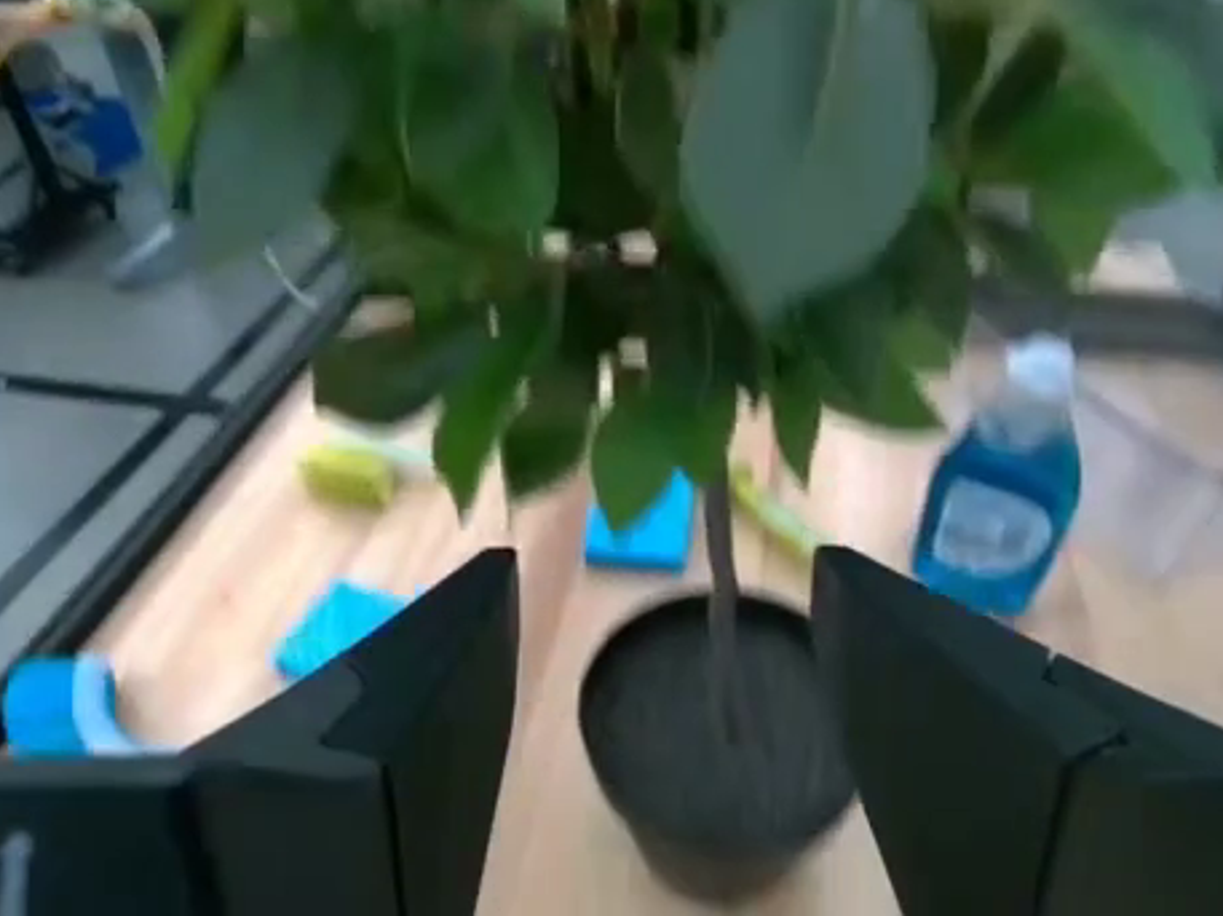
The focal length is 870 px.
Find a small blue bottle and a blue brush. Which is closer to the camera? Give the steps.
Small blue bottle: pixel (1004, 483), depth ≈ 44.4 cm
Blue brush: pixel (635, 555), depth ≈ 52.9 cm
Depths: 44.4 < 52.9
Closer: small blue bottle
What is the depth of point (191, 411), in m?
2.149
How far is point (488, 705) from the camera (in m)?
0.087
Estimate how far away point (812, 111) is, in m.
0.110
